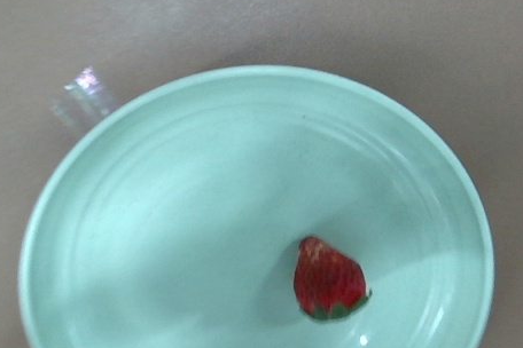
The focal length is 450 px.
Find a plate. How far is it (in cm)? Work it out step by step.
Location: (168, 226)
Endpoints: (29, 224), (492, 276)
Size in the image = sqrt((492 - 29)**2 + (276 - 224)**2) = 466 px
True size ~ 18.7 cm
Distance = focal length * true size / size in the image = 450 * 18.7 / 466 = 18.1 cm
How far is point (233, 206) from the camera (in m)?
0.193
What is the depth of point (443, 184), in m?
0.174
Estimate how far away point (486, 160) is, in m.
0.190
